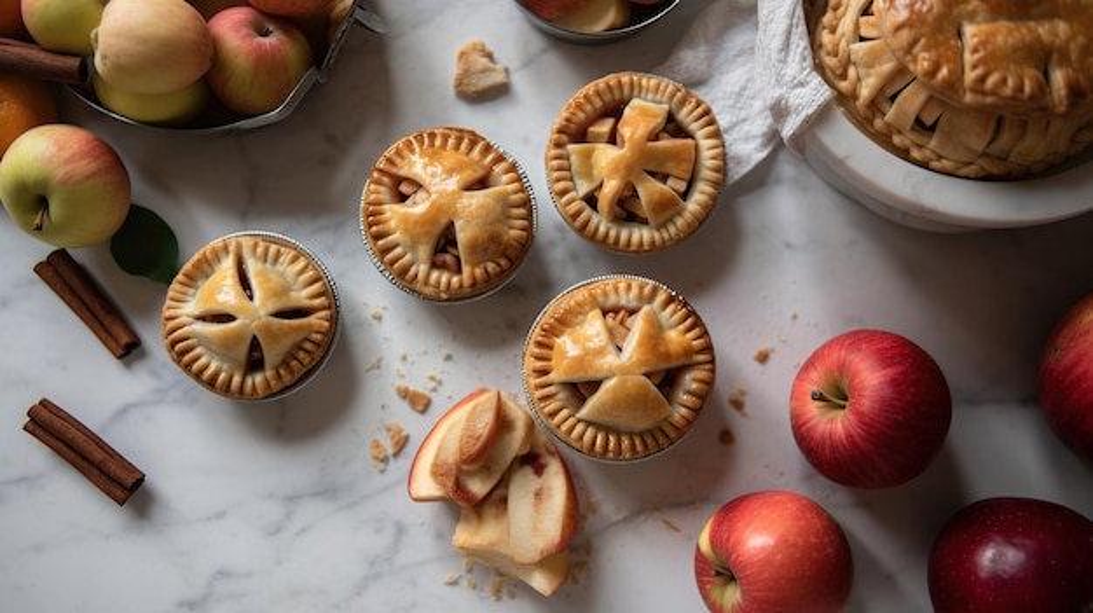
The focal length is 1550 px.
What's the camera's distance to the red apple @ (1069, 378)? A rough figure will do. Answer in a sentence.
Seen from the camera, the red apple @ (1069, 378) lies at a depth of 710 mm.
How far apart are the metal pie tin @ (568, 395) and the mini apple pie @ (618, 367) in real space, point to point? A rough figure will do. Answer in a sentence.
The real-world distance between the metal pie tin @ (568, 395) and the mini apple pie @ (618, 367) is approximately 32 mm.
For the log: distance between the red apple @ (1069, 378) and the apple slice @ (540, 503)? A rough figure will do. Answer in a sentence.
The real-world distance between the red apple @ (1069, 378) and the apple slice @ (540, 503) is approximately 251 mm.
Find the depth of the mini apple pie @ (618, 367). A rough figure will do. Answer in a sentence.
As far as I can tell, the mini apple pie @ (618, 367) is 717 mm from the camera.
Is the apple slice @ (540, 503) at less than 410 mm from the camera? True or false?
false
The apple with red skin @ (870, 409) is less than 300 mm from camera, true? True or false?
false
